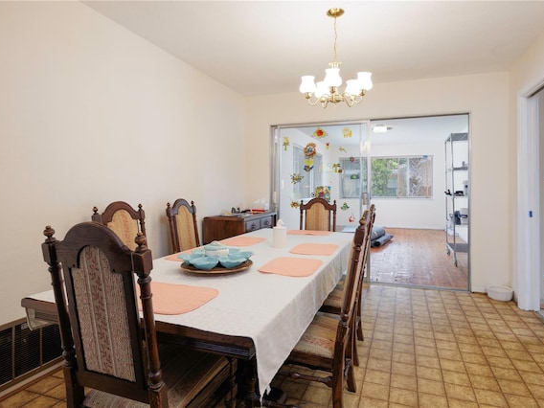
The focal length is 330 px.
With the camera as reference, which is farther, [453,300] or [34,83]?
[453,300]

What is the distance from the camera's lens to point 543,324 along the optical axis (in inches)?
111

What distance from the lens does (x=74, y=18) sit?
233cm

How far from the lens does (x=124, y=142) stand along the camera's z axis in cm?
276

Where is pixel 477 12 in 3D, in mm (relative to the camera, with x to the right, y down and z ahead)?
(1508, -1402, 2404)

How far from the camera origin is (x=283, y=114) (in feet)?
14.9

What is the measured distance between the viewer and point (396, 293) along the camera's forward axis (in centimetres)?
374

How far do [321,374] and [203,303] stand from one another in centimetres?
121

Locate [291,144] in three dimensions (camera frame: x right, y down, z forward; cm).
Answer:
(28, -84, 465)

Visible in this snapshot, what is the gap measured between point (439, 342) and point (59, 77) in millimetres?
3309

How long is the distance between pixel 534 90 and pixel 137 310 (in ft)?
11.9

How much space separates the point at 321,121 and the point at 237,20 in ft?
6.63

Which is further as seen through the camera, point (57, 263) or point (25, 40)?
point (25, 40)

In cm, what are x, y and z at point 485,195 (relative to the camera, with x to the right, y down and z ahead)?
(240, -9, 368)

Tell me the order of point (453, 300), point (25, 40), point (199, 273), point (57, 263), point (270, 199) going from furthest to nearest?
point (270, 199) → point (453, 300) → point (25, 40) → point (199, 273) → point (57, 263)

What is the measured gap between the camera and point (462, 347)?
8.04 feet

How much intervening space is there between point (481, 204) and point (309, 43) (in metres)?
2.59

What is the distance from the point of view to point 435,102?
3.86m

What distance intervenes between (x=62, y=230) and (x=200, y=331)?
1681 mm

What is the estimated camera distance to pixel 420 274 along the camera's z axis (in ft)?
14.7

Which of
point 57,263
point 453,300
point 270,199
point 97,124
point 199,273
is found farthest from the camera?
point 270,199

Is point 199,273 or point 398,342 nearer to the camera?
point 199,273

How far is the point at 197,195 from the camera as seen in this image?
370 centimetres
